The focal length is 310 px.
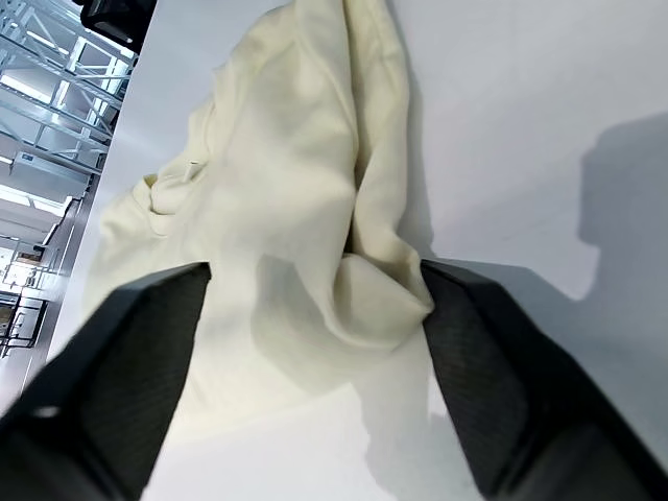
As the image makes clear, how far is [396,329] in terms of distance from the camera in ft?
0.28

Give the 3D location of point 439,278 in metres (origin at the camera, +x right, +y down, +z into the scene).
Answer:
(0.026, 0.003, 0.076)

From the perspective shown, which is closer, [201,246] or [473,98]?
[473,98]

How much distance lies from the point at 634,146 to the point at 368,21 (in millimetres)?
107

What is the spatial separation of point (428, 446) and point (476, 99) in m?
0.11

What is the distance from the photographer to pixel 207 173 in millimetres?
223

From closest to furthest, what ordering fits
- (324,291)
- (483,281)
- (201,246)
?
(483,281) → (324,291) → (201,246)

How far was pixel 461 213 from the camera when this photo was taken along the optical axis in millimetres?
96

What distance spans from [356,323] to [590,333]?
0.06m

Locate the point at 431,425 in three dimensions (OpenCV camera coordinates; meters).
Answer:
(0.027, 0.044, 0.086)

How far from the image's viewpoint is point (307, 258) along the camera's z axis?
0.10 meters

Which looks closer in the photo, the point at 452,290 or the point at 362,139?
the point at 452,290

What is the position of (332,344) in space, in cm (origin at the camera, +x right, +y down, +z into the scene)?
(0.0, 2.4, 9.6)

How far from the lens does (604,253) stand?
7.3cm

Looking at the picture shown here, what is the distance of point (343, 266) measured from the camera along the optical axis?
9.2 centimetres

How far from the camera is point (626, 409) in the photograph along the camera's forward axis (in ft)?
0.22

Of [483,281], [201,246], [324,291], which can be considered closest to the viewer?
[483,281]

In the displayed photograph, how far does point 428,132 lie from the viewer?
0.11 meters

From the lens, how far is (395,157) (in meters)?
0.10

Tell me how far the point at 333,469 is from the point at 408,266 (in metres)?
0.07

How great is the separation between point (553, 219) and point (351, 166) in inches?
2.39

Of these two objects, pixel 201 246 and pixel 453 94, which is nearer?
pixel 453 94

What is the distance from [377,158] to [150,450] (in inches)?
3.78
